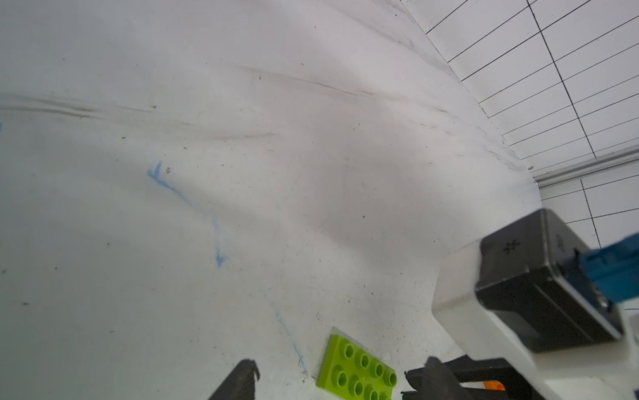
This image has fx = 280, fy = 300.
1. Give the 3D distance separating point (25,310) and point (583,106).
Approx. 85.4 centimeters.
2. Give the 3D distance separating point (193,349) and point (479,181).
Approx. 50.5 centimeters.
3. Give the 3D distance separating point (337,242) and point (606,3).
Approx. 57.1 centimeters.
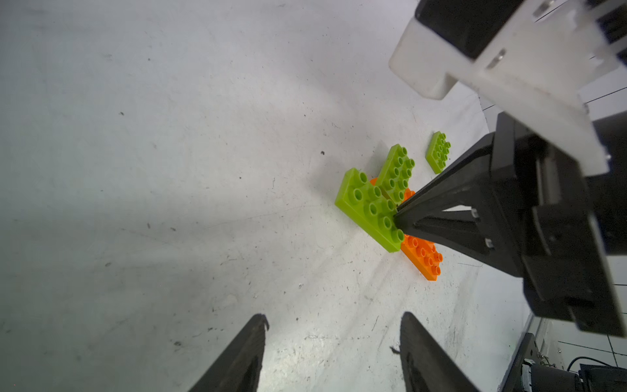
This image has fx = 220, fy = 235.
4. Give the 3D distance separating point (448,374) and point (268,277).
Approx. 10.6 centimeters.
5. Give the 3D distance separating point (76,167) and point (270,272).
Approx. 10.6 centimeters.
6. Give the 3D distance separating point (155,357) and point (392,117).
Approx. 29.3 centimeters.
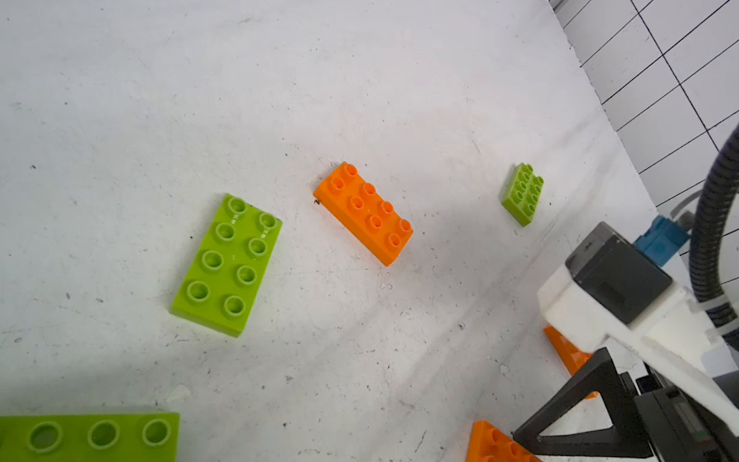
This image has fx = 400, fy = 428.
7. Give the 3D distance separating point (88,337) and point (406,374).
Approx. 15.3 centimeters.
8. Give the 3D distance separating point (618,247) and point (584,194).
Approx. 35.9 centimeters.
9. Give the 3D distance separating point (177,319) and point (581,95).
Approx. 63.8 centimeters.
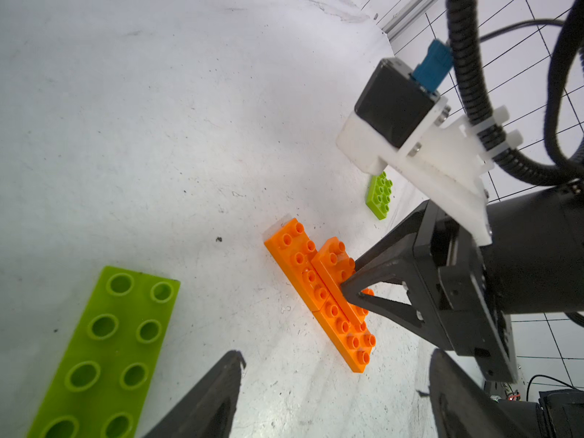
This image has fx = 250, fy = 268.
10. Give the 3D distance separating point (367,342) and point (562,71).
Approx. 19.2 centimeters.
11. Give the 3D distance separating point (244,317) and point (168,380).
Approx. 4.6 centimeters.
12. Give the 3D distance separating point (57,88) and point (399,68).
Approx. 16.3 centimeters.
